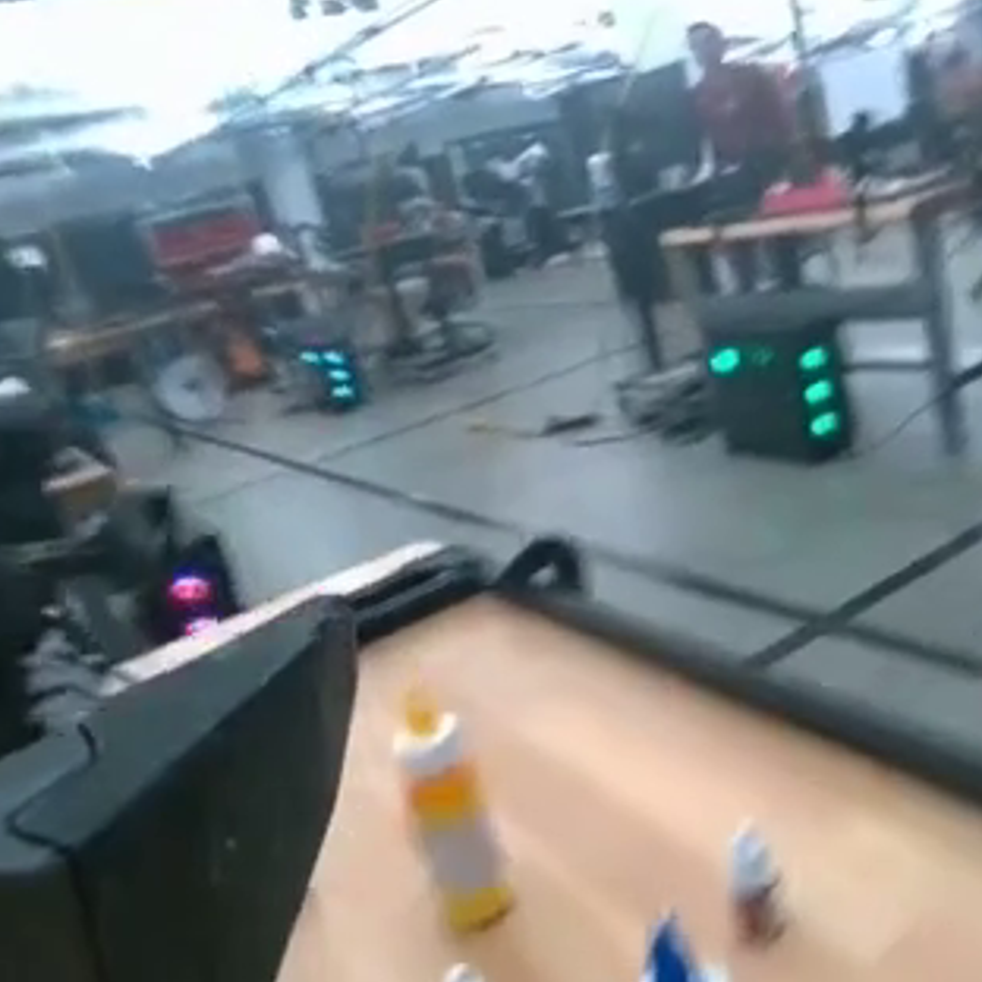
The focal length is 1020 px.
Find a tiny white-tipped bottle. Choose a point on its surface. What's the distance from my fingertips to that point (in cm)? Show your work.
Where the fingertips would meet: pixel (666, 671), depth ≈ 10.9 cm
Tiny white-tipped bottle: pixel (753, 873), depth ≈ 40.8 cm
Ahead = object depth − fingertip depth = 40.8 − 10.9 = 29.9 cm
Right of the fingertips ≈ 6.4 cm
Down from the fingertips ≈ 13.2 cm
Straight-line distance = √(ahead² + right² + down²) = √(29.9² + 6.4² + 13.2²) = 33.3 cm
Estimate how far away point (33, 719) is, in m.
0.68
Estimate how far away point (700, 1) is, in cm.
410.1
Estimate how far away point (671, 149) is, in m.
4.35
